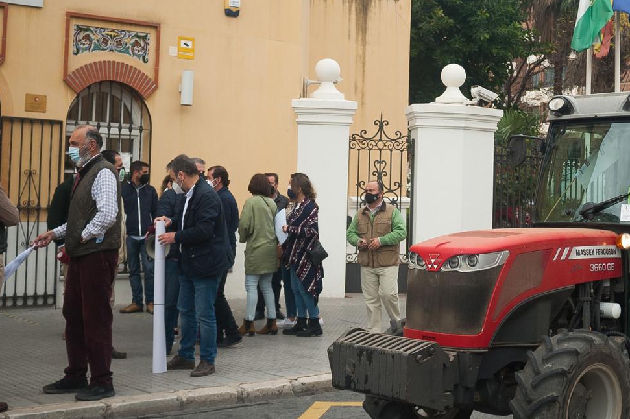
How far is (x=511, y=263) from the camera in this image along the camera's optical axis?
554cm

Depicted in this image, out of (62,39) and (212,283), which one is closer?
(212,283)

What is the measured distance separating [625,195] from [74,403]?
4459mm

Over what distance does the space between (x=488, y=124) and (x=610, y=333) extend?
7.70 metres

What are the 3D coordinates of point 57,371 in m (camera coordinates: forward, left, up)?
(9.03, 2.28, -1.44)

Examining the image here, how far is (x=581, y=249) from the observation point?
230 inches

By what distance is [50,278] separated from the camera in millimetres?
13354

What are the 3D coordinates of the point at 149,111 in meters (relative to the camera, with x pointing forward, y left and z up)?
(14.15, 2.38, 1.45)

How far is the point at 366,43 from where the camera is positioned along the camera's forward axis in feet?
72.6

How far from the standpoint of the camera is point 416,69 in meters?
30.5

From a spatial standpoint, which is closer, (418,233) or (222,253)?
(222,253)

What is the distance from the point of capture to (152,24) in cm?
1404

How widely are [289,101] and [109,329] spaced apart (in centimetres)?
808

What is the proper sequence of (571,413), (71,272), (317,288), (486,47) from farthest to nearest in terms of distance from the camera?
(486,47) → (317,288) → (71,272) → (571,413)

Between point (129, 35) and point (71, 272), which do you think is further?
point (129, 35)

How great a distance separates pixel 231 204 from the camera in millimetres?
10458

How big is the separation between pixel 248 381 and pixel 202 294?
105 centimetres

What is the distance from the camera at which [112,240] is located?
779 cm

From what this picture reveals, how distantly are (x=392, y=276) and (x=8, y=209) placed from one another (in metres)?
4.43

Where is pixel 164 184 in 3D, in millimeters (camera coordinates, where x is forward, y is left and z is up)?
(11829, 1800, 317)

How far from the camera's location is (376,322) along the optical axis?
10.6 meters

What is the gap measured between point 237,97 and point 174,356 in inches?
249

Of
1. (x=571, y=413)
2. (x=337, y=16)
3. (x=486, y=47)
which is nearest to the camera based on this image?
(x=571, y=413)
